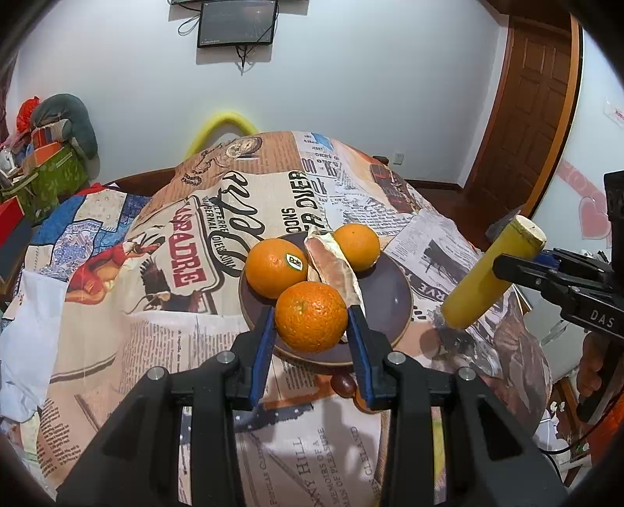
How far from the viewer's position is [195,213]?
336 mm

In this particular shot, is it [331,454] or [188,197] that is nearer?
[331,454]

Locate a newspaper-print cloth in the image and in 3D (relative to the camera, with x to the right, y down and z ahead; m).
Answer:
[164,351], at (-0.140, 0.094, 0.180)

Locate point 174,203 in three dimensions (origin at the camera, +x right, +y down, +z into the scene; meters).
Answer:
(-0.291, -0.100, 0.438)

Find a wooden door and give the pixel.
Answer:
(527,117)

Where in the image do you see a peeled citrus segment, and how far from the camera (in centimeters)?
[332, 269], 24.2 centimeters

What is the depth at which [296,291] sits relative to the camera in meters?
0.115

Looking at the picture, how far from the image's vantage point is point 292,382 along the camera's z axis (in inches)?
7.42

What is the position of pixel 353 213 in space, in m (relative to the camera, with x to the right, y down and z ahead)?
(0.073, -0.068, 0.427)

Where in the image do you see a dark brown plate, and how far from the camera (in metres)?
[402, 308], 0.247 metres

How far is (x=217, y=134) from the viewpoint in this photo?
1198 mm

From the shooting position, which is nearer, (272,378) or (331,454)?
(331,454)

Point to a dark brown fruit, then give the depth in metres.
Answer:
(343, 384), 0.186 metres

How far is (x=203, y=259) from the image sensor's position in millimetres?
286

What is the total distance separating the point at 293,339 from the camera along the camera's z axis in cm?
10.4

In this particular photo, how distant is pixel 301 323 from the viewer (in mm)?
103

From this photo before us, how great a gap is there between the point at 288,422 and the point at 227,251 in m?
0.222

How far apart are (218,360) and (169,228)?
344mm

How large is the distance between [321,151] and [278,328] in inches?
22.31

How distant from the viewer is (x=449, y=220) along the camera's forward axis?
487mm

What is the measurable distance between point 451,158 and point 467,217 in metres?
0.578

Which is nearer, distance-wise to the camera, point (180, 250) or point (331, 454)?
point (331, 454)
